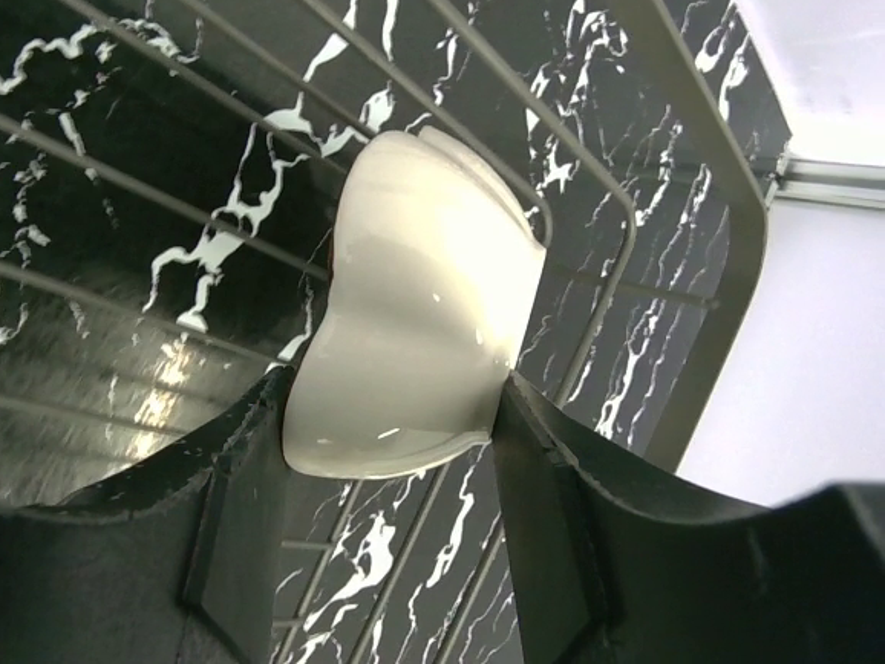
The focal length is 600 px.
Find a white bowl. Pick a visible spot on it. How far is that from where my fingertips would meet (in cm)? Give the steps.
Where the fingertips would meet: pixel (393, 381), depth ≈ 14.9 cm
White bowl: pixel (411, 358), depth ≈ 13.0 cm
Forward = object depth - fingertip depth = 13.0 - 14.9 = -1.9 cm
Right of the fingertips ≈ 0.4 cm
Down from the fingertips ≈ -0.7 cm
Total distance = √(forward² + right² + down²) = √((-1.9)² + 0.4² + (-0.7)²) = 2.1 cm
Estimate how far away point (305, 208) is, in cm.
20.4
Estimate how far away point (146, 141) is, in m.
0.17
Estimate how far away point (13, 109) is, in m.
0.14
